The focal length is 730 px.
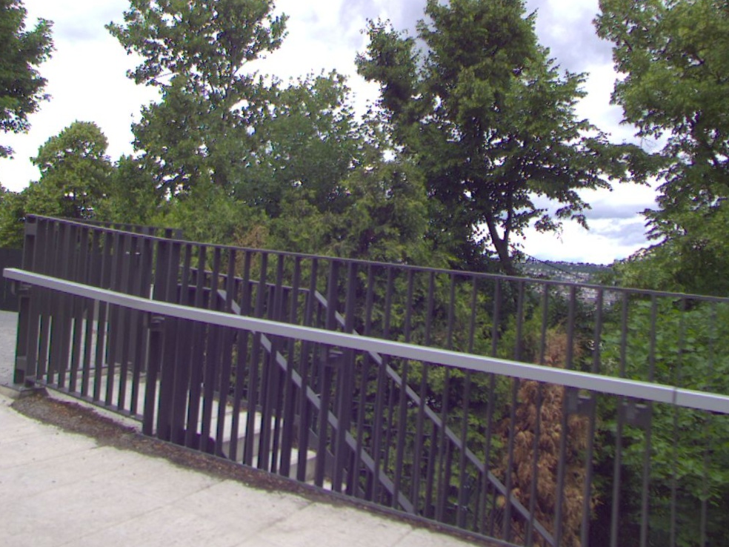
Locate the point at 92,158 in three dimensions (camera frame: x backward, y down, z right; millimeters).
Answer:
(-40510, -6325, -15598)

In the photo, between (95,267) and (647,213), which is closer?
(95,267)

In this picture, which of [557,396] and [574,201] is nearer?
[557,396]

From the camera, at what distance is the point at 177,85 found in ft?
78.3

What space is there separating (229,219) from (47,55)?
1018 cm

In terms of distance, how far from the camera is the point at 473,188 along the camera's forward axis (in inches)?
830

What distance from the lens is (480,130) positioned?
22.4m

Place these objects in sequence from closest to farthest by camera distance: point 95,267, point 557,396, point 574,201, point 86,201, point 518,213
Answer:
point 95,267 < point 557,396 < point 574,201 < point 518,213 < point 86,201

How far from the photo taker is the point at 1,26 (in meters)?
17.0

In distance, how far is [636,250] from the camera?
1776 cm

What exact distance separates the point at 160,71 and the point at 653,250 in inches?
720

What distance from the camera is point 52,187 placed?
37.5 m

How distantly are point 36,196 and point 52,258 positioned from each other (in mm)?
34897

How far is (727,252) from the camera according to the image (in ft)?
50.4

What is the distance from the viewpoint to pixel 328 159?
17641 mm

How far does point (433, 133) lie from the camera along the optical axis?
2008cm

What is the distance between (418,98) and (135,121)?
1233cm

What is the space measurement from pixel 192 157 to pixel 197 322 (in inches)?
772

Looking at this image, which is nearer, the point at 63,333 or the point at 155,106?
the point at 63,333

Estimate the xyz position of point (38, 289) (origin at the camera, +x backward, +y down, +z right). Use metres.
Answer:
(-5.39, 0.12, -2.48)

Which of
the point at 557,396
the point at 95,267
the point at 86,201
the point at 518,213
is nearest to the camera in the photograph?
the point at 95,267

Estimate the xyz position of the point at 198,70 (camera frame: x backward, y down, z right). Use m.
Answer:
(-26.75, -7.31, -6.25)

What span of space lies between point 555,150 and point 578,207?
1549 millimetres
